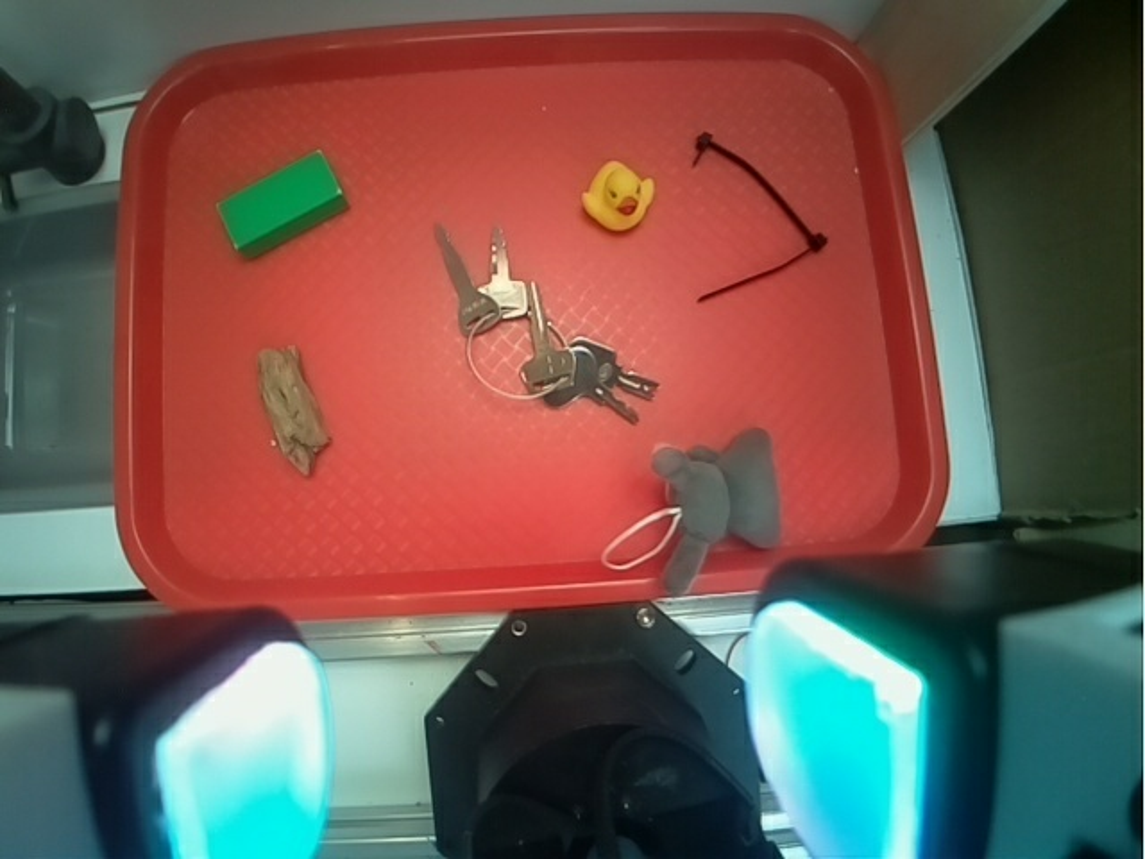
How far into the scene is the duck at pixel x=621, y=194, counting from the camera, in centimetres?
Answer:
29.1
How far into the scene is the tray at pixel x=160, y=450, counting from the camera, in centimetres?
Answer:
27.9
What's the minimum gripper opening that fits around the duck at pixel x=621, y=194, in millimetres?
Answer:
31
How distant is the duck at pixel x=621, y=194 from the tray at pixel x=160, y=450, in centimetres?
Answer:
25.9
